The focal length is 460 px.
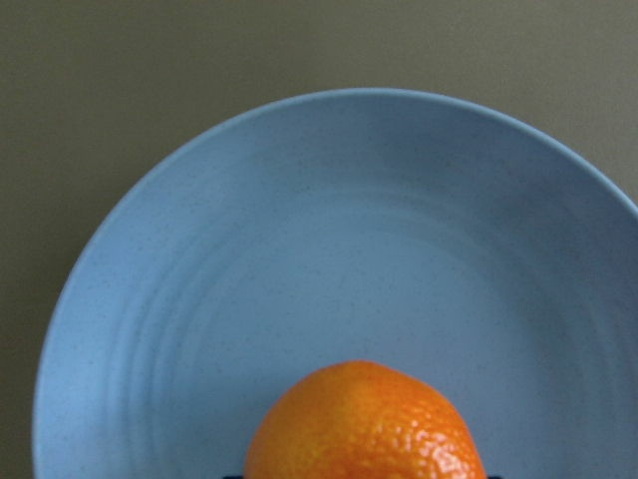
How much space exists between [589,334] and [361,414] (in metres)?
0.10

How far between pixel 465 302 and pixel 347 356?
0.162ft

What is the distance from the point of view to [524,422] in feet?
0.56

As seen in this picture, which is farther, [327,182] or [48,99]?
[48,99]

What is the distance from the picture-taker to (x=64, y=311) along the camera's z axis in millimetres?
161

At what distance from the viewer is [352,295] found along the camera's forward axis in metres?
0.18

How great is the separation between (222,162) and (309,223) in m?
0.04

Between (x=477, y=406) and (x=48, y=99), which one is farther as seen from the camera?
(x=48, y=99)

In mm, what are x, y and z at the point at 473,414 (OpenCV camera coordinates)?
(57, 66, 173)

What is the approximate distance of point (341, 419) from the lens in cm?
11.8

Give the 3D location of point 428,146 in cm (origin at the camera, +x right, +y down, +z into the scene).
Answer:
(3.9, -3.3, 16.7)

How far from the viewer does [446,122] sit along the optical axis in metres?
0.16

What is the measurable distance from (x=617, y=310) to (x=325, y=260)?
0.349 feet

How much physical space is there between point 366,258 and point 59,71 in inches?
6.16

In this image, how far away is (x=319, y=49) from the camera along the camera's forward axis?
191mm

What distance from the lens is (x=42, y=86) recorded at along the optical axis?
20.1 centimetres

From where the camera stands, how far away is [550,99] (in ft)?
0.59

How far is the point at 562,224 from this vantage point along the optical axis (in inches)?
6.48

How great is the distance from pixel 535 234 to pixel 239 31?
145 mm

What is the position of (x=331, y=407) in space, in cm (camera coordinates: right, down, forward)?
(0.3, 4.4, 12.1)

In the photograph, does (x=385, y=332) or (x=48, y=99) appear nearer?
(x=385, y=332)
